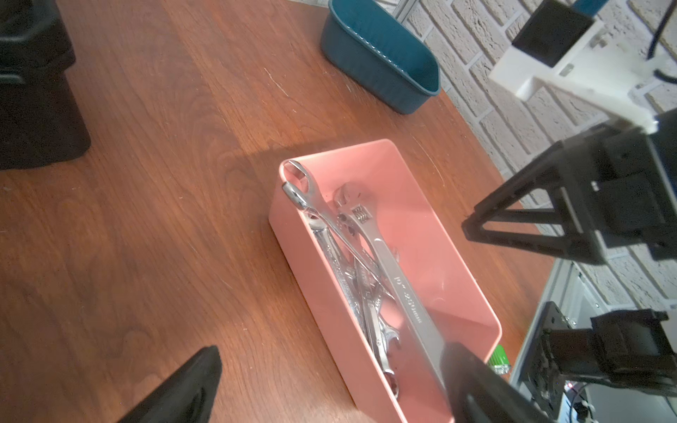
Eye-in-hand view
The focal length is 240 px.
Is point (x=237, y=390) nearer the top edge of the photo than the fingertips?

No.

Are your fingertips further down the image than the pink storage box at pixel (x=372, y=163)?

Yes.

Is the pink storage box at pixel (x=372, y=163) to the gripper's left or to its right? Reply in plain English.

Confirmed: right.

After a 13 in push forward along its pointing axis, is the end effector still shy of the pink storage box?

no

